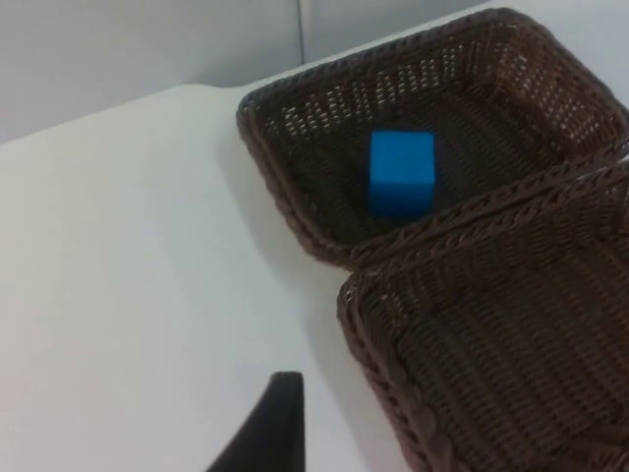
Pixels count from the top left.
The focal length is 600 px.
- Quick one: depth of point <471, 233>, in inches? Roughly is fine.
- around 17 inches
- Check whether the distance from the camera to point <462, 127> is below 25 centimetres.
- no
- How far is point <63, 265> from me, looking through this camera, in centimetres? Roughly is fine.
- around 51 centimetres
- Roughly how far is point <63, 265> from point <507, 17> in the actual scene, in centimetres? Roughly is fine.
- around 45 centimetres
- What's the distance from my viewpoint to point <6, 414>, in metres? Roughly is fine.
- around 0.45 metres
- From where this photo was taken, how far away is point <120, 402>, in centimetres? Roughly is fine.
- around 45 centimetres
